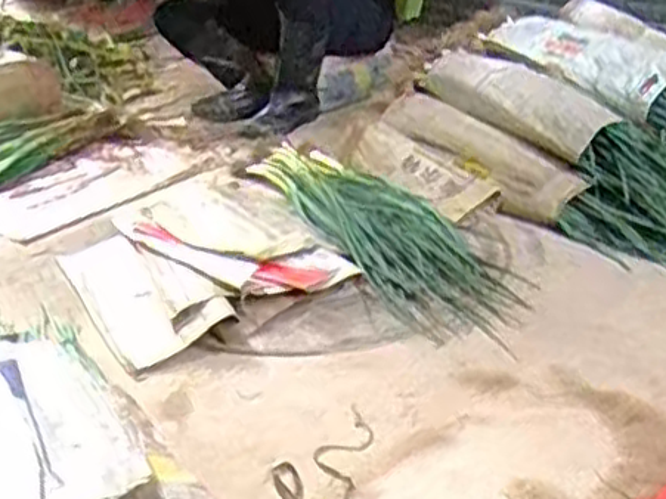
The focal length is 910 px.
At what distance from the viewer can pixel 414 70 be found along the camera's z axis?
2143 millimetres

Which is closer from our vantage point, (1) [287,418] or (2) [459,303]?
(1) [287,418]

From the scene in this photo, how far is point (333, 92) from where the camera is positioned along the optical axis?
2583mm

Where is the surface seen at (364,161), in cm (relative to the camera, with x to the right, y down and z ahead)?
(7.5, -21.2, 220.6)

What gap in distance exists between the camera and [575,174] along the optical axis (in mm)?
1799

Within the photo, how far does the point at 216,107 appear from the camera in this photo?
8.640 feet

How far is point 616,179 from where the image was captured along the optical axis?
1.747 m

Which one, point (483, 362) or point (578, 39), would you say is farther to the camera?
point (578, 39)

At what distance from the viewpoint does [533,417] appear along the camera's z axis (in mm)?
1241

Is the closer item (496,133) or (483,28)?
(496,133)

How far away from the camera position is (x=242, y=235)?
1744mm

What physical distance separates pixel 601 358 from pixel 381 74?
1522mm

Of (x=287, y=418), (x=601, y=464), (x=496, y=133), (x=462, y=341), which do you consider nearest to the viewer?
(x=601, y=464)

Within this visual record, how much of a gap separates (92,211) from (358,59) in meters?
0.849

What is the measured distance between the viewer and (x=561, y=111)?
1865 mm

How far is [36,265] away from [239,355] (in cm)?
66.7

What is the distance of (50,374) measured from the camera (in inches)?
40.75

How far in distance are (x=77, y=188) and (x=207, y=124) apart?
519 mm

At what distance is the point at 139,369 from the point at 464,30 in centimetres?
126.1

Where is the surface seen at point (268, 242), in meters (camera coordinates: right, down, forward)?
(-0.121, -0.012, 1.705)

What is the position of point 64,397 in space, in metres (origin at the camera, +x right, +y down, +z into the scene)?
(-0.285, 0.158, 0.980)

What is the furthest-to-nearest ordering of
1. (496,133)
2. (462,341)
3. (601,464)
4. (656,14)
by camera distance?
(656,14)
(496,133)
(462,341)
(601,464)

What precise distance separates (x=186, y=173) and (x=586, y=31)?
102.6cm
